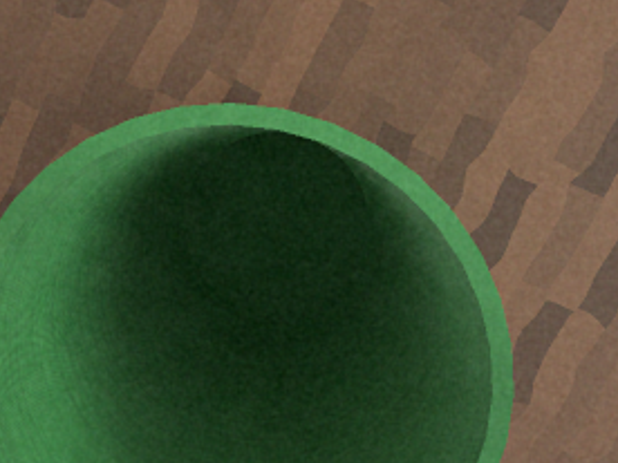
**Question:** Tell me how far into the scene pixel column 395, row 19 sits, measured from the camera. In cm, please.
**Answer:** 21.8

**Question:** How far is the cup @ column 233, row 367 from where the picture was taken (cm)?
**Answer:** 20.1

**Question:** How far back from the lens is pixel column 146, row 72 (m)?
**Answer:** 0.223

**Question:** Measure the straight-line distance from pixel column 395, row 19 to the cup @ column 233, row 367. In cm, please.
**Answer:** 10.0

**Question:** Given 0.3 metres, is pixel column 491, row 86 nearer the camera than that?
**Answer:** Yes.

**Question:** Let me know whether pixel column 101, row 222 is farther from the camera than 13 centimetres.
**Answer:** Yes.

